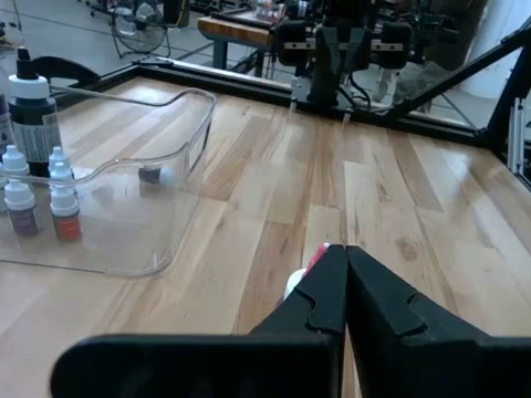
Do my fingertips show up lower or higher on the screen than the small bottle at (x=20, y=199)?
Lower

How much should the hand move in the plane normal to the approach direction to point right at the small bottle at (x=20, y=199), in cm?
left by 23.4, then down by 3.3

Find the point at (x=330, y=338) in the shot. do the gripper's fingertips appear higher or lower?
Higher

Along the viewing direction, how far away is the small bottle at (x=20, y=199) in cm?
26.7

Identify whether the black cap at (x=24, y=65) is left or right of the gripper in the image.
left

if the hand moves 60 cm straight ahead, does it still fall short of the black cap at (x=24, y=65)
No

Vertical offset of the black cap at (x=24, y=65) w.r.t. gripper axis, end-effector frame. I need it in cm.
up by 6.2

